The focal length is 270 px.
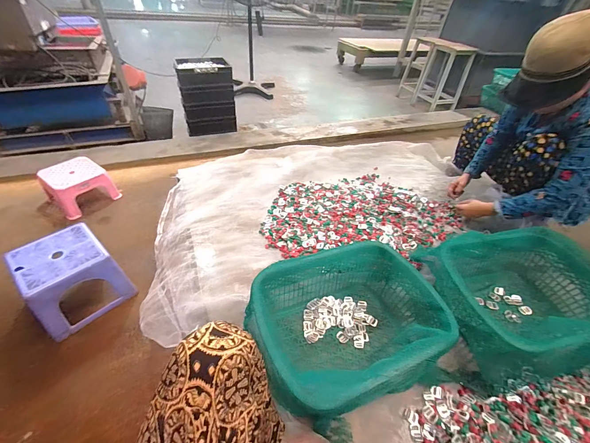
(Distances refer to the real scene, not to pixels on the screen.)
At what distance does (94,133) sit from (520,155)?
2.41m

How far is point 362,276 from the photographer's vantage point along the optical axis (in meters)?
0.89

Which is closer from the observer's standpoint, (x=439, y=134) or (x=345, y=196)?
(x=345, y=196)

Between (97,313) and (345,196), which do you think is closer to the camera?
(97,313)

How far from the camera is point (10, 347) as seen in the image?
0.83 metres

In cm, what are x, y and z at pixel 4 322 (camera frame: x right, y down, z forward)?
(-93.8, 32.5, 88.5)

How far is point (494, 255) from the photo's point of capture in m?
0.95

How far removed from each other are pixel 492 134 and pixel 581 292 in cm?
71.7

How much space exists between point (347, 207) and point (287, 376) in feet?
2.43

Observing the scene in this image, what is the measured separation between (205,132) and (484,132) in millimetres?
1812

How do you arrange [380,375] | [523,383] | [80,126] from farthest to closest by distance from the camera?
[80,126] > [523,383] > [380,375]

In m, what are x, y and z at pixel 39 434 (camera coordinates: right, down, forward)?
(-0.640, 0.533, 0.688)

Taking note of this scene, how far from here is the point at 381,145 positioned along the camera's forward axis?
1.65 metres

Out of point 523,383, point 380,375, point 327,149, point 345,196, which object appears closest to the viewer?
point 380,375

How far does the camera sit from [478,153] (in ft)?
4.11

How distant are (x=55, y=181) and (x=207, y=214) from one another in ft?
2.54

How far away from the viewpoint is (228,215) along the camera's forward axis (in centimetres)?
109.4

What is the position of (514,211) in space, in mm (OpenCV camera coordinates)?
(831, -38, 1040)

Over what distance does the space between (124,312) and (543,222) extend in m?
1.65

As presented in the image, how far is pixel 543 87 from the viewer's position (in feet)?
2.82

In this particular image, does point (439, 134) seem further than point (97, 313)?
Yes

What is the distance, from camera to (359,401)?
0.51 metres

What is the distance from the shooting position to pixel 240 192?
4.064 ft
